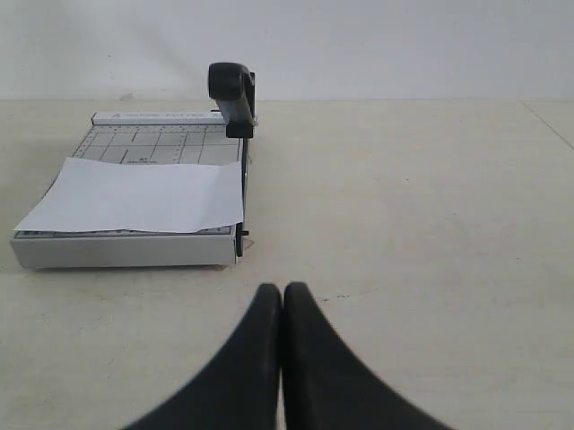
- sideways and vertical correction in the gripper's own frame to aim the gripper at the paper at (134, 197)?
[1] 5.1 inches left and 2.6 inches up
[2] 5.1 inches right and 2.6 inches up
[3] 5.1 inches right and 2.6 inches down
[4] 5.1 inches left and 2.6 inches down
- 4
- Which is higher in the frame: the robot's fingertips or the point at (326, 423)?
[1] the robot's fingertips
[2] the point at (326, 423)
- 1
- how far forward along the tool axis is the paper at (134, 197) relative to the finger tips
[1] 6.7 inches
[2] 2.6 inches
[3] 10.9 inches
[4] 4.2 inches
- 3
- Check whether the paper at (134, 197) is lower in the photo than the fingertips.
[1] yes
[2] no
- 2
